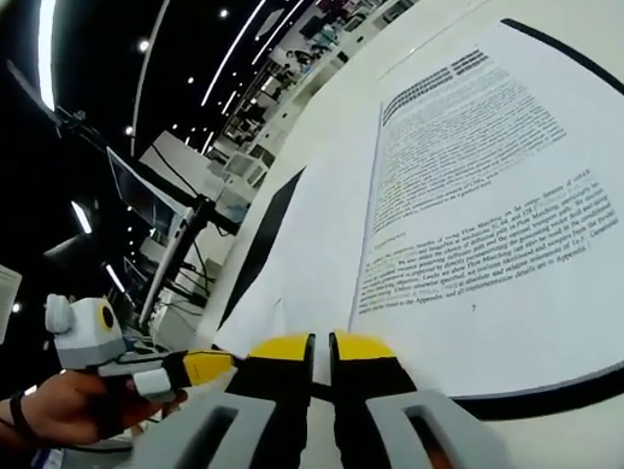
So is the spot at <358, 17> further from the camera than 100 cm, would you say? yep
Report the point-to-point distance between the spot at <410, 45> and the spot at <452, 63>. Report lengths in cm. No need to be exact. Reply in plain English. My estimate is 24 cm.
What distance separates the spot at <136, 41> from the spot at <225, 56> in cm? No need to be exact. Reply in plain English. About 278 cm apart.
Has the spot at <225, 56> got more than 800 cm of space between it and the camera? nope
